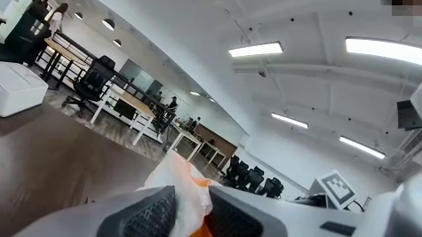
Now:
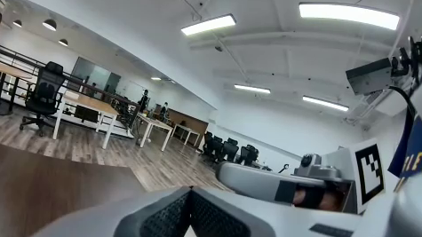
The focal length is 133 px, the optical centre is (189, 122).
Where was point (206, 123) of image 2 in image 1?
[235, 147]
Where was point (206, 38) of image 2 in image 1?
[251, 62]
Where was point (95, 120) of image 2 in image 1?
[131, 117]
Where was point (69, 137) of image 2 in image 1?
[105, 125]
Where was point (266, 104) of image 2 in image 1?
[302, 139]
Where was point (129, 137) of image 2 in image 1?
[158, 141]
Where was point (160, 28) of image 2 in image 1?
[208, 47]
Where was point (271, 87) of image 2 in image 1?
[309, 122]
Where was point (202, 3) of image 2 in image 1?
[251, 28]
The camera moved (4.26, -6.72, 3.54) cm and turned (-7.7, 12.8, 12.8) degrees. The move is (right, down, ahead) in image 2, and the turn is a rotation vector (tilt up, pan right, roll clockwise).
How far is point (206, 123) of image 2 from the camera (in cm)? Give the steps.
Match in image 1: (235, 147)
Lens distortion: small
With the camera's turn undone = (235, 147) rotated by (7.7, -12.8, -12.8) degrees = (206, 121)
Shift in y = 121 − 123 = -2 px, too small to triangulate
Depth ≈ 564.8 cm
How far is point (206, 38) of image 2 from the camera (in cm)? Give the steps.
Match in image 1: (251, 62)
Lens distortion: too large to triangulate
Depth ≈ 338.5 cm
